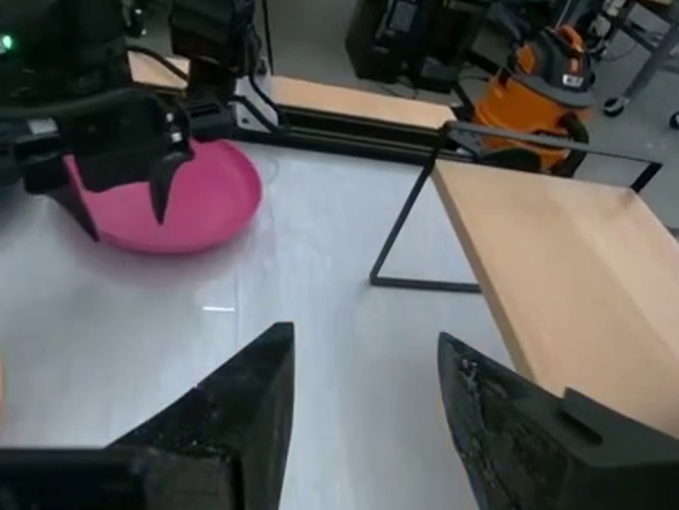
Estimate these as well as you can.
distance from pixel column 233, row 494 to the magenta plate near column 195, row 205 ... 454 millimeters
pixel column 536, row 12 distance to camera ... 3406 millimeters
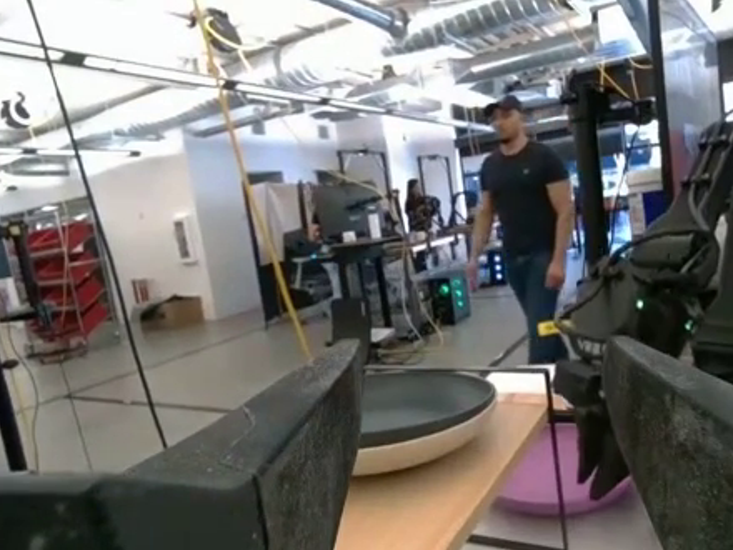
distance from pixel column 169, row 299 to the shelf near column 447, row 469 ... 5736 millimeters
pixel column 42, row 309 distance to camera ... 2680 millimeters
